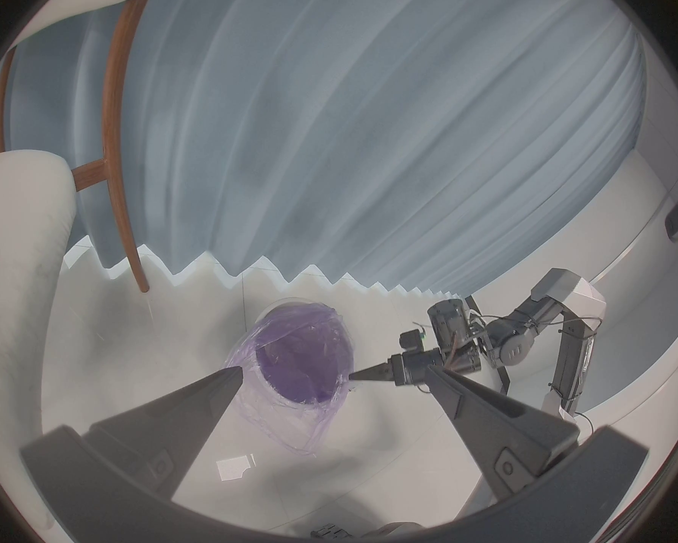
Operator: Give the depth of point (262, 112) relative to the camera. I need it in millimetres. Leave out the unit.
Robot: 290
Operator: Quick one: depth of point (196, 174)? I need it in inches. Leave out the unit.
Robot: 12.4
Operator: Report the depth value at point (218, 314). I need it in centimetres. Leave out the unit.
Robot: 51.6
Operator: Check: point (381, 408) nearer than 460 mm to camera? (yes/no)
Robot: no
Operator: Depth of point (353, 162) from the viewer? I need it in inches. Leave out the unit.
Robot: 16.6
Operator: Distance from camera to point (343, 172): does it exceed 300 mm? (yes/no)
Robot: yes
